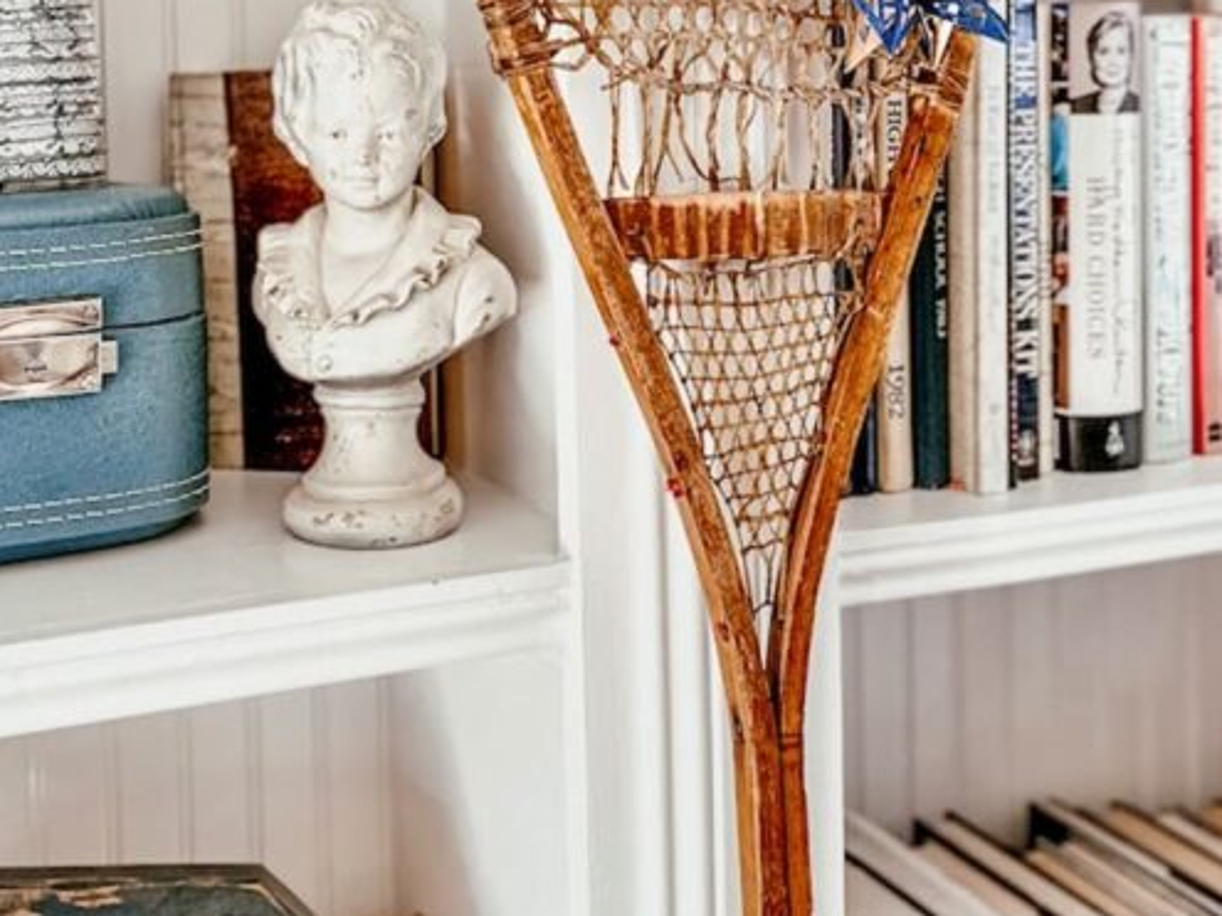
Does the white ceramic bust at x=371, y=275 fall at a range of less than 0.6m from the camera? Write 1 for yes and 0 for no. 0
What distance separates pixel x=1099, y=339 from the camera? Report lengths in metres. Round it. Maybe 1.4m.
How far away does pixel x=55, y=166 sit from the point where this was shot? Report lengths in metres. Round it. About 1.3m.
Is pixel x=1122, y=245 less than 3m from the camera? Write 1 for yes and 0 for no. 1
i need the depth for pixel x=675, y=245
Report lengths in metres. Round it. Close to 1.2m.
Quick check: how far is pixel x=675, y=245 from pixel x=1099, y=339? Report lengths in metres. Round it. The distance is about 0.4m.
